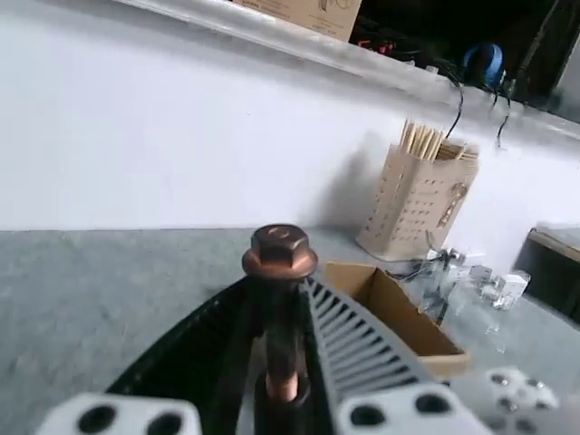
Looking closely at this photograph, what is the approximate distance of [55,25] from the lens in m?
0.37

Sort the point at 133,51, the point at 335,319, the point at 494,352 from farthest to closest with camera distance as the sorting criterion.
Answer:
the point at 494,352, the point at 133,51, the point at 335,319

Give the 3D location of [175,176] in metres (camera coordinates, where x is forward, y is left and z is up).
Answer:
(0.500, 0.141, 0.051)

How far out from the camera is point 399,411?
0.07m

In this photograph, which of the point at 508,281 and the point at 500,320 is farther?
the point at 508,281

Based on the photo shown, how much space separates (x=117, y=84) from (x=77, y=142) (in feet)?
0.24

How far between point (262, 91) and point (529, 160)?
0.78 metres

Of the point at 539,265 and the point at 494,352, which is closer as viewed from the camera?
the point at 494,352

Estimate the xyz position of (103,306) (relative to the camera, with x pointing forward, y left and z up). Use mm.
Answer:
(342, 155, -74)

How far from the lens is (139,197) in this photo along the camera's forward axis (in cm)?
48.3

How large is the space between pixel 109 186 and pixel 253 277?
0.40m

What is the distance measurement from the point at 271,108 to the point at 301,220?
0.20 m

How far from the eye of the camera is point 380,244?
24.99 inches

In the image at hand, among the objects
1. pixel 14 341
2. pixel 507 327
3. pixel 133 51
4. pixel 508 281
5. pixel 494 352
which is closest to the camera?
pixel 14 341

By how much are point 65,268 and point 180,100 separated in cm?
21.7

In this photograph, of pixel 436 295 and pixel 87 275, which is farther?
pixel 436 295

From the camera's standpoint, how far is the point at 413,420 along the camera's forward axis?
0.07m

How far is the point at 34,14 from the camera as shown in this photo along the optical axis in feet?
1.17

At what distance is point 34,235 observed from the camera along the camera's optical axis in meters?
0.41

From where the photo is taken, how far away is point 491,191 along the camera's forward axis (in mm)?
950

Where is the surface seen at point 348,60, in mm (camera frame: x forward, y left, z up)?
(575, -82, 221)

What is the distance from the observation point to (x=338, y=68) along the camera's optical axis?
0.57 m

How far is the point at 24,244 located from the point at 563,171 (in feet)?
4.16
